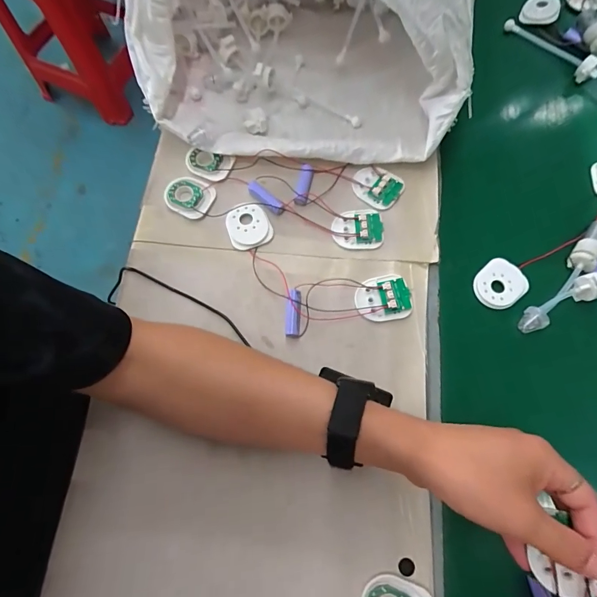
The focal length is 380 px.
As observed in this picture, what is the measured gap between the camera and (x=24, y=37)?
143.5 centimetres

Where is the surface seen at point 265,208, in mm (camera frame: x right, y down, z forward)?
(-39, -105, 440)

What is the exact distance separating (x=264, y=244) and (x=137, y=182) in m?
1.306

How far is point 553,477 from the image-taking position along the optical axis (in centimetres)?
25.2

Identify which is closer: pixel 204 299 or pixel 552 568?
pixel 552 568

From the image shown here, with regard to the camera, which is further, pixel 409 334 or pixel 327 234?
pixel 327 234

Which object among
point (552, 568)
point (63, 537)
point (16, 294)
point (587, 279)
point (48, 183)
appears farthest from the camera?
point (48, 183)

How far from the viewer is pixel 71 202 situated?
4.725ft

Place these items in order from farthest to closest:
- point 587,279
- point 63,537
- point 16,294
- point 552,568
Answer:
point 587,279 > point 63,537 > point 552,568 > point 16,294

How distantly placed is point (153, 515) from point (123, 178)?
148.7 centimetres

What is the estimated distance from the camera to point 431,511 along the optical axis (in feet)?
1.112

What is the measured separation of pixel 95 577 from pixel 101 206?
1382 millimetres

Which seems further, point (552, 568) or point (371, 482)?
point (371, 482)

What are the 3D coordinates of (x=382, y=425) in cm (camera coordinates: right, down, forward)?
(5.9, 8.9, 26.6)

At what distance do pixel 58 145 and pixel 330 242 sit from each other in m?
1.659

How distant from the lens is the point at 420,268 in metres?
0.412

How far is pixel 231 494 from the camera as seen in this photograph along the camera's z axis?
1.166ft

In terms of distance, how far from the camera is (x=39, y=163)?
1534mm

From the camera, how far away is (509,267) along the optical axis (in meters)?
0.420

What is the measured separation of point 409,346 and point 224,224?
245mm

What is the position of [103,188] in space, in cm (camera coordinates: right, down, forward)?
(-76.2, -42.9, 147.9)

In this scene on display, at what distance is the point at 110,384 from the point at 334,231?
0.895 ft

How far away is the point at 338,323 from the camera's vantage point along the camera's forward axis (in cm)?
39.3
